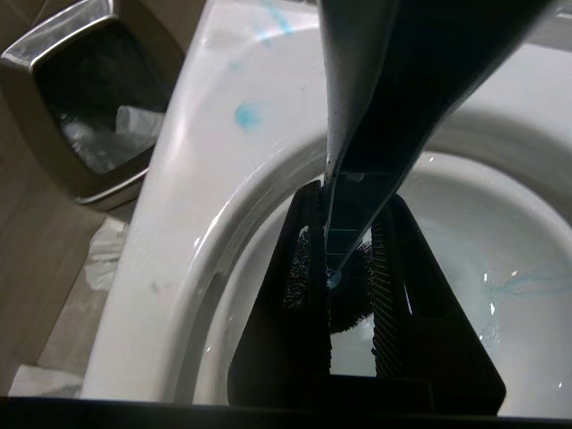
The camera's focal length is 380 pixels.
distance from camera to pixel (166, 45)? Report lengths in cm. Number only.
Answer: 42.1
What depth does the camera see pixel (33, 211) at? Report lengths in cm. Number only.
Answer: 56.3
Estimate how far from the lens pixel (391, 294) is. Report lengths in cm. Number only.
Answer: 8.7
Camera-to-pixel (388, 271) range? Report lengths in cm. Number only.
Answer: 9.2
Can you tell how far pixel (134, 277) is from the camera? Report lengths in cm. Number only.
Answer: 22.7
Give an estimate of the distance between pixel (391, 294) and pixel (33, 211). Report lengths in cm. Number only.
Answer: 61.1
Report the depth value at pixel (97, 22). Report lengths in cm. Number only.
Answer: 44.0
